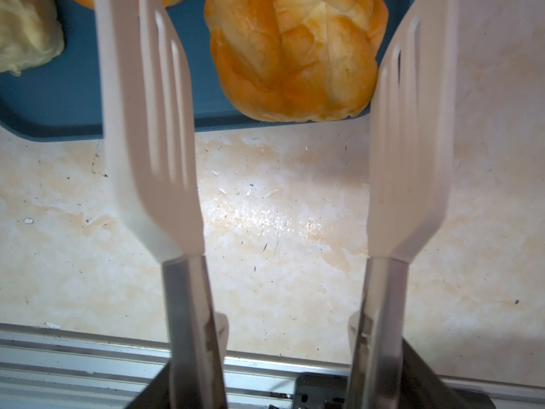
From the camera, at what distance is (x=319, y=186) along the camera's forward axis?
0.552 ft

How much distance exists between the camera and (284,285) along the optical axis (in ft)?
0.65

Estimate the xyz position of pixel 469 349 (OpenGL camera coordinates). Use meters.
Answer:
(0.186, -0.128, -0.204)

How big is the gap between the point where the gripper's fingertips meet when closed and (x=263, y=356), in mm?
161

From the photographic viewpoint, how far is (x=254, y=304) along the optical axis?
0.685ft

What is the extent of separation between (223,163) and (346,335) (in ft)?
0.59

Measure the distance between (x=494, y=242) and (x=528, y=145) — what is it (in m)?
0.07

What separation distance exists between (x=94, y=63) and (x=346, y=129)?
0.17 metres

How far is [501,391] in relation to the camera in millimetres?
215

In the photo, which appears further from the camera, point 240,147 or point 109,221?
point 109,221

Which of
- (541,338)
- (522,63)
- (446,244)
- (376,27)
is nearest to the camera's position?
(376,27)

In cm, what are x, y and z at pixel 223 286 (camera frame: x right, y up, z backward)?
(-4.1, -6.7, -20.5)

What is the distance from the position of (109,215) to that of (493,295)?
1.068ft

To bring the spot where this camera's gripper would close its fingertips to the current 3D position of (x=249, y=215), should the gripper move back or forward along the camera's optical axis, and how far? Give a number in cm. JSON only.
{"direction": "forward", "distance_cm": 8.6}

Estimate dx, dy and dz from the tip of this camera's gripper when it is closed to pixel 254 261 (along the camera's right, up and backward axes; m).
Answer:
(-0.021, 0.004, -0.099)

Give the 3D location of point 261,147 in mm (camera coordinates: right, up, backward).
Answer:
(-7, 38, -163)

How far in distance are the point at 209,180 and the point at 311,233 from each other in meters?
0.09

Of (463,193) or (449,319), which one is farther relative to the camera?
(449,319)

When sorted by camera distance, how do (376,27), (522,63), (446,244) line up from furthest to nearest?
1. (446,244)
2. (522,63)
3. (376,27)

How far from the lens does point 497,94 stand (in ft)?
0.45

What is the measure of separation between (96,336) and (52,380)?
0.267ft

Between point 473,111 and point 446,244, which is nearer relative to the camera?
point 473,111

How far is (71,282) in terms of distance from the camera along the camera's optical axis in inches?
8.61

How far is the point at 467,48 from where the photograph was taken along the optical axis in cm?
13.1

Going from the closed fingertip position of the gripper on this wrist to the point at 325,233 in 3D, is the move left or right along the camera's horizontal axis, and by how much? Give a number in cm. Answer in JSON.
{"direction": "right", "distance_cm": 3.6}

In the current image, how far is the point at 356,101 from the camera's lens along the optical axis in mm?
99

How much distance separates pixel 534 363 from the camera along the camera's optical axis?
0.20 meters
